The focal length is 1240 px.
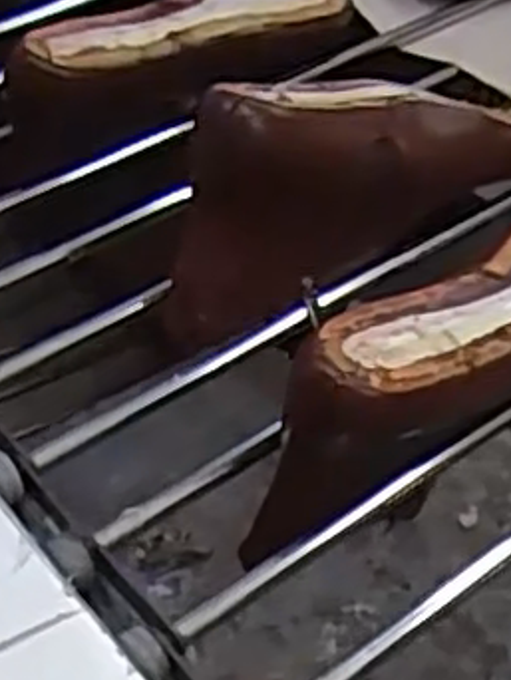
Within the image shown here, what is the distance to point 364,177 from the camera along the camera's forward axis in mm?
663

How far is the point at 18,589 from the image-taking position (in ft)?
1.598

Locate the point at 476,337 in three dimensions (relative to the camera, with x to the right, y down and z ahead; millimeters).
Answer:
(101, -1, 569)

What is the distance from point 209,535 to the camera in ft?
2.483

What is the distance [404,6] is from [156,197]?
1.093 ft

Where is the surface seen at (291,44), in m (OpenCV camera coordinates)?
(0.022, -0.185, 0.775)

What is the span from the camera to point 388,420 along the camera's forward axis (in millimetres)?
546

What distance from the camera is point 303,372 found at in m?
0.546

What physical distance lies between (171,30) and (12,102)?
107 millimetres

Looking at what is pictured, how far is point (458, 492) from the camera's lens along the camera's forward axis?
0.777m

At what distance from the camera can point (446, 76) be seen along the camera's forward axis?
33.77 inches

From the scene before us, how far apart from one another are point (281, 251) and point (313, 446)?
0.140 meters

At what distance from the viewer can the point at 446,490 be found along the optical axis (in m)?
0.770

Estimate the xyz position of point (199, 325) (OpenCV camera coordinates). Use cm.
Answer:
(-3.0, -0.8, 66.2)

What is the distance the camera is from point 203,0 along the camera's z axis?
764 mm

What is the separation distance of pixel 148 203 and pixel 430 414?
0.241m
